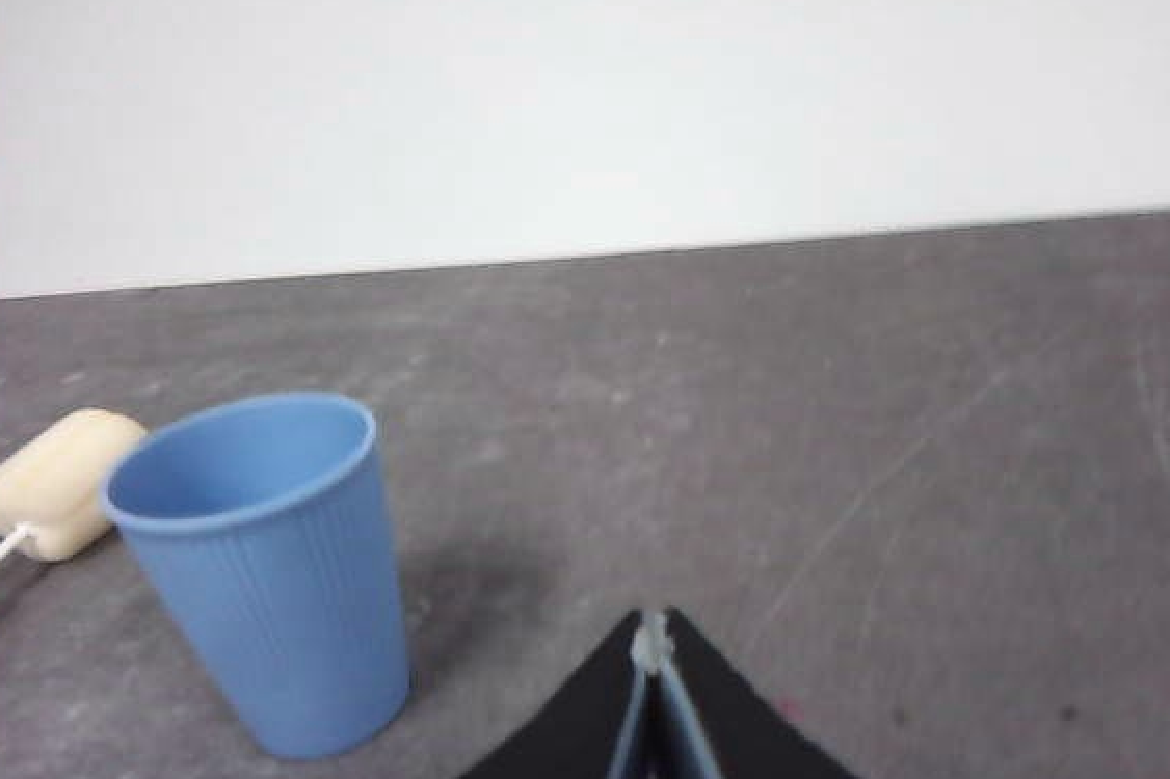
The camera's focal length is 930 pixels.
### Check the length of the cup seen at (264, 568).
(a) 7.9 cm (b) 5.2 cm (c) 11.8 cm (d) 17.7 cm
(c)

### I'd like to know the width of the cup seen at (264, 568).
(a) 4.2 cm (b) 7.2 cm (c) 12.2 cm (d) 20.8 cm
(b)

